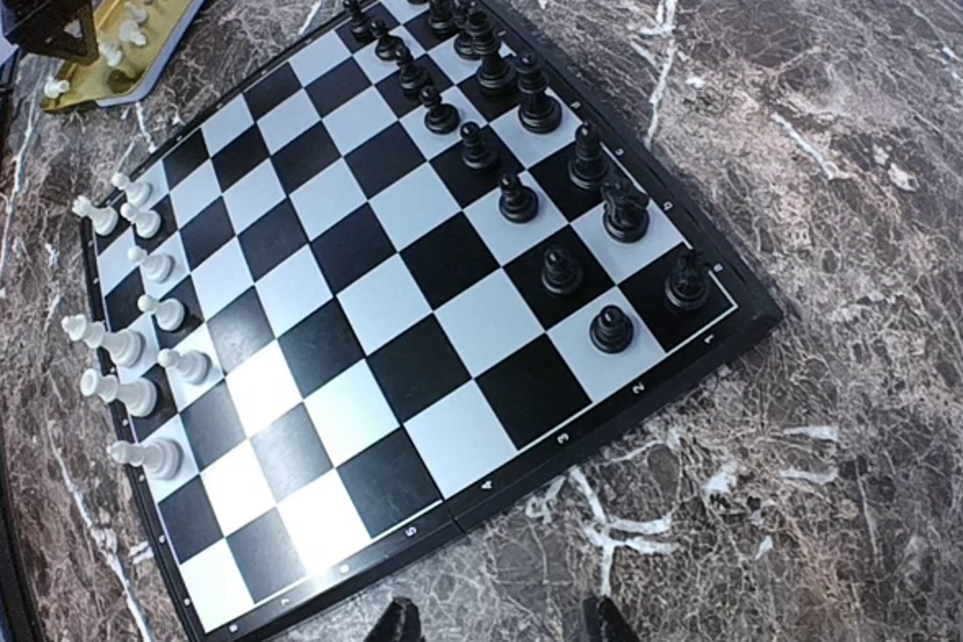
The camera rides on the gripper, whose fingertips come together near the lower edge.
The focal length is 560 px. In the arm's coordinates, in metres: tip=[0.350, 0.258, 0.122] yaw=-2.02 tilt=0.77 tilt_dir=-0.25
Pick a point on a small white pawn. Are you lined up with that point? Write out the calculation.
Small white pawn: pixel (169, 311)
Going straight down, the gripper lands at: (555, 565)
Offset right in the image ≈ -0.178 m
Offset up in the image ≈ 0.105 m
Image right, in the arm's axes = (cos(yaw), sin(yaw)) = (cos(-2.02), sin(-2.02)) = (-0.434, -0.901)
Image up, in the arm's axes = (-sin(yaw), cos(yaw)) = (0.901, -0.434)
Move = offset right × image right + offset up × image up = -0.178 × (-0.434, -0.901) + 0.105 × (0.901, -0.434) = (0.172, 0.115) m
Target = tip + move = (0.350, 0.258) + (0.172, 0.115) = (0.522, 0.373) m
Distance to move = √(0.172² + 0.115²) = 0.207 m
Lined up (within 0.02 m)? 0.207 ≥ 0.02, so no
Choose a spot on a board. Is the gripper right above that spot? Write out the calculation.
Board: pixel (402, 385)
Going straight down, the gripper lands at: (555, 565)
Offset right in the image ≈ -0.056 m
Offset up in the image ≈ 0.068 m
Image right, in the arm's axes = (cos(yaw), sin(yaw)) = (cos(-2.02), sin(-2.02)) = (-0.434, -0.901)
Image up, in the arm's axes = (-sin(yaw), cos(yaw)) = (0.901, -0.434)
Move = offset right × image right + offset up × image up = -0.056 × (-0.434, -0.901) + 0.068 × (0.901, -0.434) = (0.086, 0.021) m
Target = tip + move = (0.350, 0.258) + (0.086, 0.021) = (0.436, 0.279) m
Distance to move = √(0.086² + 0.021²) = 0.089 m
Lined up (within 0.02 m)? 0.089 ≥ 0.02, so no
